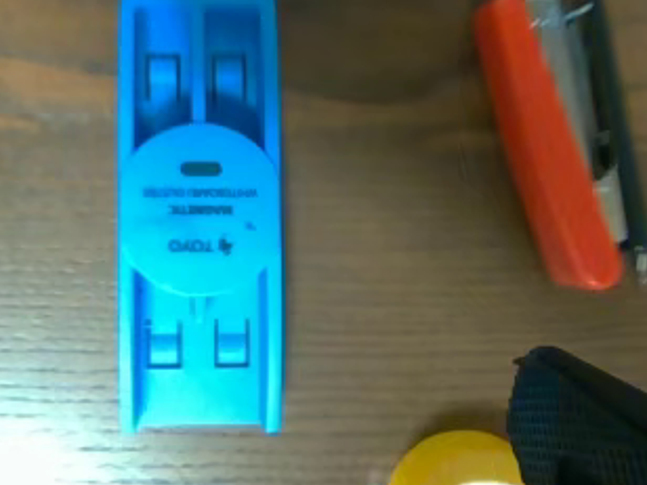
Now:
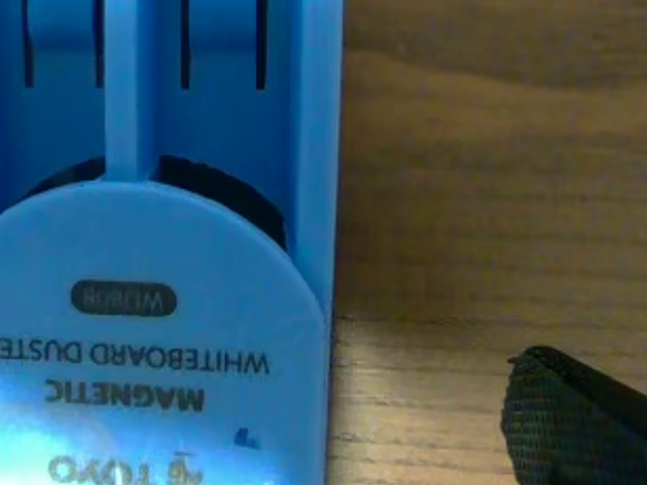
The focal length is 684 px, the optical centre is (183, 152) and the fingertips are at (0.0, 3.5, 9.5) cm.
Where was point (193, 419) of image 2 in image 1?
[228, 218]
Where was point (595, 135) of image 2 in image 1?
[379, 124]
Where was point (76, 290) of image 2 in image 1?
[182, 166]
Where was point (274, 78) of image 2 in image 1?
[251, 95]
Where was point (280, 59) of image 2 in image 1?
[254, 88]
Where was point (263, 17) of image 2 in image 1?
[245, 73]
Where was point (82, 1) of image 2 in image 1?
[171, 66]
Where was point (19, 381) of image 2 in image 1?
[158, 206]
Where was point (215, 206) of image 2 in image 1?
[235, 133]
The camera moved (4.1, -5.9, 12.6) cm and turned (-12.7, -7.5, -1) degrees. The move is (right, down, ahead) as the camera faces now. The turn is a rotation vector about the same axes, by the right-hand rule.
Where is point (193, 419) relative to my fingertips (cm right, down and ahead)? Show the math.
Match in image 1: (228, 218)
Lens distortion: small
With the camera's turn undone = (228, 218) rotated by (12.7, 7.5, 1) degrees = (320, 67)
Shift in y = 67 − 419 = -352 px
Pixels from centre = 67 − 152 = -85 px
Depth = (focal length × move down − pixels from centre × move ahead) / shift = (684 × (-5.9) − (-85) × 12.6) / (-352) = (-4035.6 − (-1071)) / (-352) = -2964.6 / (-352) = 8.4 cm
Right of the camera = (x − centre x) × depth / focal length = (193 − 183) × 8.4 / 684 = 0.1 cm
Down from the camera = (y − centre y) × depth / focal length = (419 − 152) × 8.4 / 684 = 3.3 cm
Offset = (right, down, depth) − fingertips = (0.1, 3.3, 8.4) − (0.0, 3.5, 9.5) = (0.1, -0.2, -1.1) cm
Between the fingers? yes
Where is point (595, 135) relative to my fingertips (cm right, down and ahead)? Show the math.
Match in image 1: (379, 124)
Lens distortion: small
With the camera's turn undone = (379, 124) rotated by (12.7, 7.5, 1) degrees = (491, -33)
Shift in y = -33 − 135 = -168 px
Pixels from centre = -33 − 152 = -185 px
Depth = (focal length × move down − pixels from centre × move ahead) / shift = (684 × (-5.9) − (-185) × 12.6) / (-168) = (-4035.6 − (-2331)) / (-168) = -1704.6 / (-168) = 10.1 cm
Right of the camera = (x − centre x) × depth / focal length = (595 − 183) × 10.1 / 684 = 6.1 cm
Down from the camera = (y − centre y) × depth / focal length = (135 − 152) × 10.1 / 684 = -0.3 cm
Offset = (right, down, depth) − fingertips = (6.1, -0.3, 10.1) − (0.0, 3.5, 9.5) = (6.1, -3.8, 0.6) cm
Between the fingers? no
